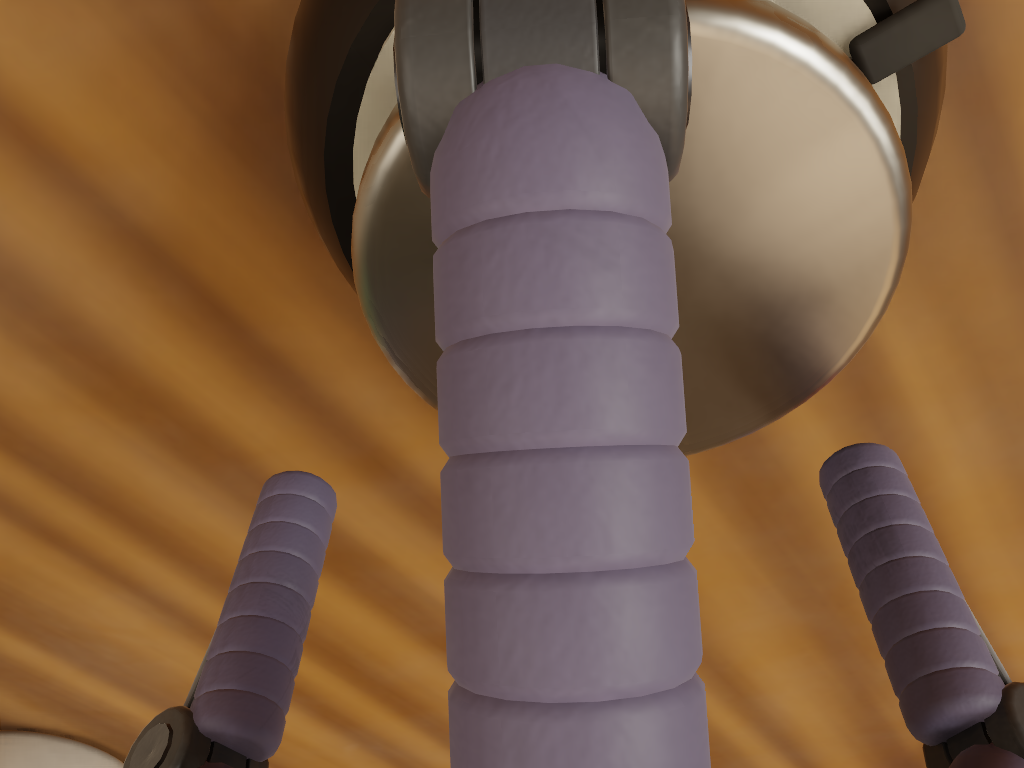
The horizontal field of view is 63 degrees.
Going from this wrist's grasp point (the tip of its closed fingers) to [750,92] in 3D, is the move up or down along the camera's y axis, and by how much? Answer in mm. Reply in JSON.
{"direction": "up", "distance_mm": 32}

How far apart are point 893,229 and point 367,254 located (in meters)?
0.07

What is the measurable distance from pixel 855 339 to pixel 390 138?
0.08m

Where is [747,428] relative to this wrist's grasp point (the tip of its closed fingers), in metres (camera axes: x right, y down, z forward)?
(0.033, 0.013, 0.013)

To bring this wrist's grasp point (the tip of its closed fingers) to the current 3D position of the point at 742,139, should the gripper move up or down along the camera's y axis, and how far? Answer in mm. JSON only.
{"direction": "up", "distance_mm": 27}

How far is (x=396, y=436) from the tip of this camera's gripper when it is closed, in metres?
0.11

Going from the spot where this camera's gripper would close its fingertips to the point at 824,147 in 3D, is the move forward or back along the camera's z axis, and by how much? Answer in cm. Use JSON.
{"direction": "back", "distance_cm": 2.2}

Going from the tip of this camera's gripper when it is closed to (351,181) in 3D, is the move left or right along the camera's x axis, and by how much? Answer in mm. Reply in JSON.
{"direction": "left", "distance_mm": 36}

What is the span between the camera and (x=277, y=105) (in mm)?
170

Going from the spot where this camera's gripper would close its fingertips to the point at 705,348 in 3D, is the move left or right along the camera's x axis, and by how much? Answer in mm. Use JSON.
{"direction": "right", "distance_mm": 23}

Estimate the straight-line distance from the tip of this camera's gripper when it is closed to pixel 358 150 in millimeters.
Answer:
47

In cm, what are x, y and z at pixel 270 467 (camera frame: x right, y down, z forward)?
(-7.1, 2.5, 24.5)

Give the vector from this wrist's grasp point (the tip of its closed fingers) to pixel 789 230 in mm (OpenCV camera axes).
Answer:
(31, -17, -14)

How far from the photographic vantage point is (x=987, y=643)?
0.391 feet

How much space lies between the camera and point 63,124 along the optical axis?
6.83 inches

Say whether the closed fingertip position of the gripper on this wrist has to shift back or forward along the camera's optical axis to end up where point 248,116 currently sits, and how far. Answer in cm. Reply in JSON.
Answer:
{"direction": "forward", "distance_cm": 3.9}

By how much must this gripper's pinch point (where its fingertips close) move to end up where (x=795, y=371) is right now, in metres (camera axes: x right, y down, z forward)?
(0.038, 0.003, 0.004)

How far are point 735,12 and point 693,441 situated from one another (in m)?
0.07

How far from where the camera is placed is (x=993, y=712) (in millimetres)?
109

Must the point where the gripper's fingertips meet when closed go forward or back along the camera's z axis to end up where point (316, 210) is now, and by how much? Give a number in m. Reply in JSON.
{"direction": "forward", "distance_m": 0.020}
